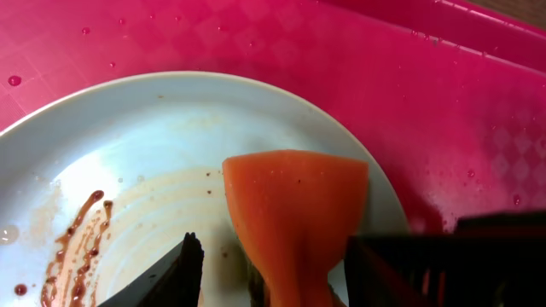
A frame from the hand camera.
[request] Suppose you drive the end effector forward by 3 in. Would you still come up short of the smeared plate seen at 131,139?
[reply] No
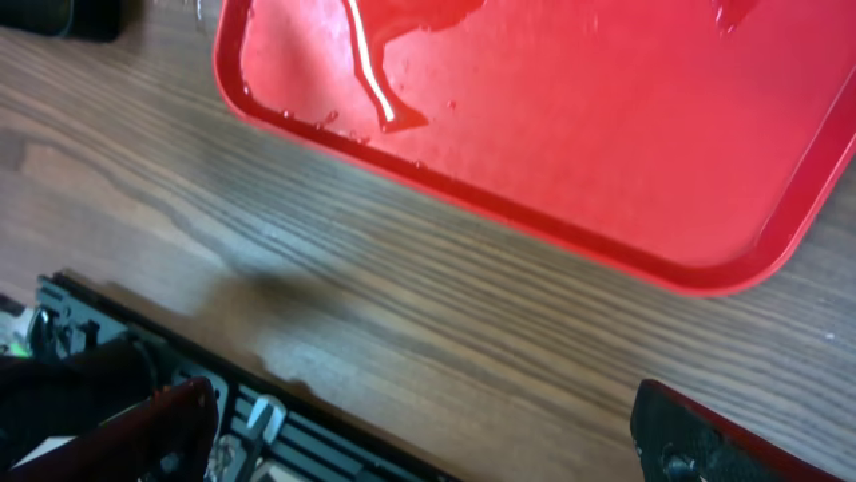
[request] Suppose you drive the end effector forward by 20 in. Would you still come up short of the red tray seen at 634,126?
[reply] No
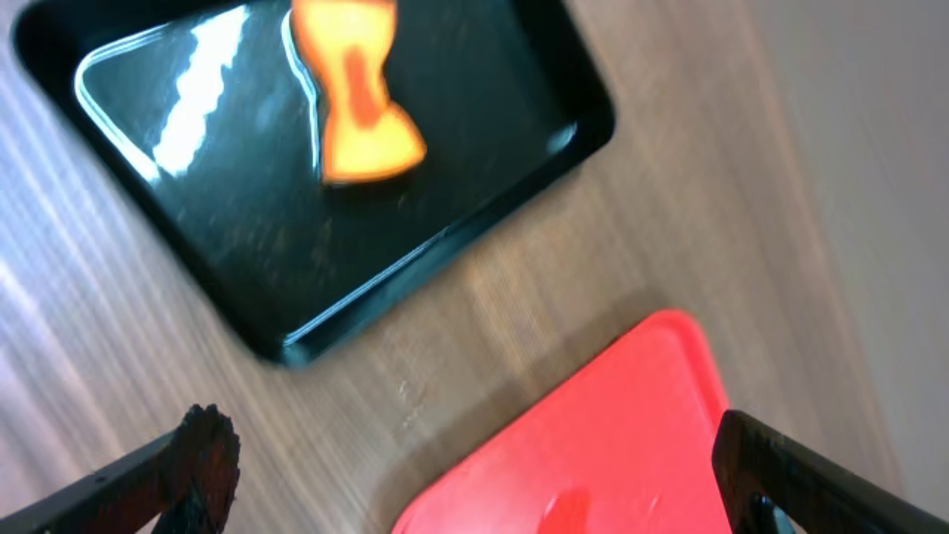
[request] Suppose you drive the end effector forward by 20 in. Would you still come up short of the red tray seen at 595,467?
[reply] No
